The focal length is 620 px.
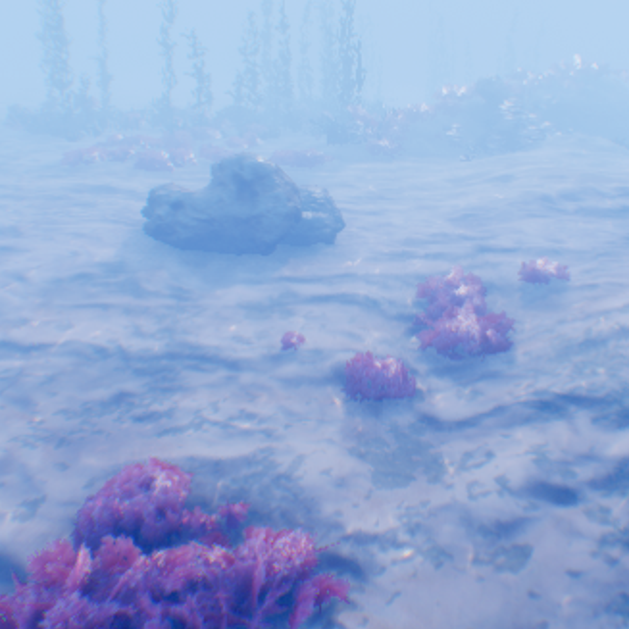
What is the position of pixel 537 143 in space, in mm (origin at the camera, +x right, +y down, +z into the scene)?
(10642, -8108, 27327)

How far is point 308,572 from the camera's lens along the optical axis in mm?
6927

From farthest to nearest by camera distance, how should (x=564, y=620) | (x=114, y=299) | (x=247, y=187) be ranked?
(x=247, y=187)
(x=114, y=299)
(x=564, y=620)

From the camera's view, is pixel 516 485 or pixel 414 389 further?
pixel 414 389

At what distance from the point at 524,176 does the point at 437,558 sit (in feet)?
53.9

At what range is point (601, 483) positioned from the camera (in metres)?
7.35

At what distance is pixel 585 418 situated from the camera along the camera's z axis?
27.5 ft

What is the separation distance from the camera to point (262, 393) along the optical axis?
10240 millimetres

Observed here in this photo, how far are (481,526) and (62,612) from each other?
166 inches

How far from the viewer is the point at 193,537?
24.9 feet

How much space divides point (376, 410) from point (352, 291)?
447 cm

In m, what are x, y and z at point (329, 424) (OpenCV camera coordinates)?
(0.28, 1.51, 9.49)

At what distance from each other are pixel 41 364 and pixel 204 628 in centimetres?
628

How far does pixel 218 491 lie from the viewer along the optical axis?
328 inches

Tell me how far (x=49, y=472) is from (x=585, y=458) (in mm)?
6720

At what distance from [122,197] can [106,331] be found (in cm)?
982

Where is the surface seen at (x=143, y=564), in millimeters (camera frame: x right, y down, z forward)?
(-1570, 2289, 6703)

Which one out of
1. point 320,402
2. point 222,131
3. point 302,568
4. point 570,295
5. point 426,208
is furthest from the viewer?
point 222,131

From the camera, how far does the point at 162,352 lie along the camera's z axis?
11417 mm

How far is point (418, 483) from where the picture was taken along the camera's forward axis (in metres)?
8.22

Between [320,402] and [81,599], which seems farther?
[320,402]

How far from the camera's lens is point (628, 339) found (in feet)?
31.4

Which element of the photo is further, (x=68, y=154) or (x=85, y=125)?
(x=85, y=125)
